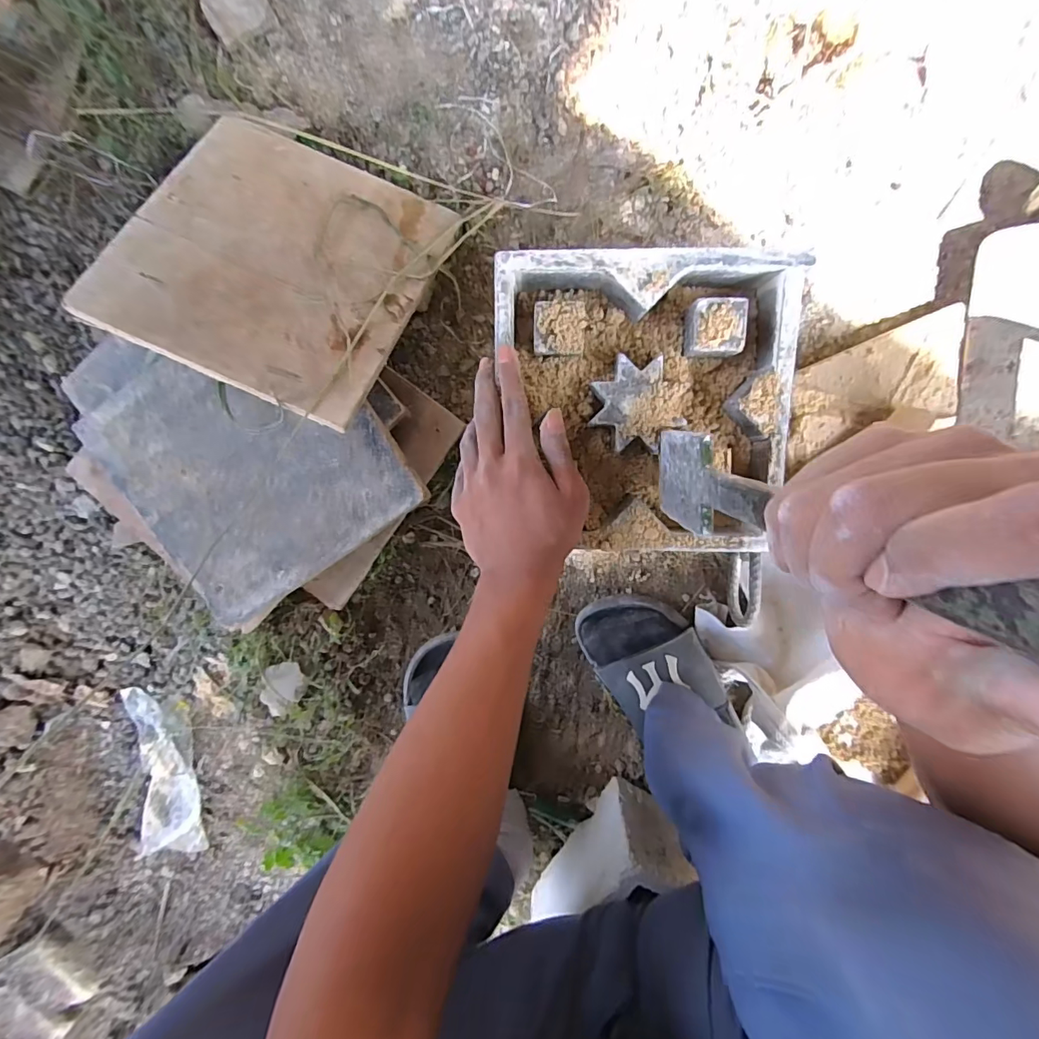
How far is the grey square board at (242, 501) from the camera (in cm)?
46.3
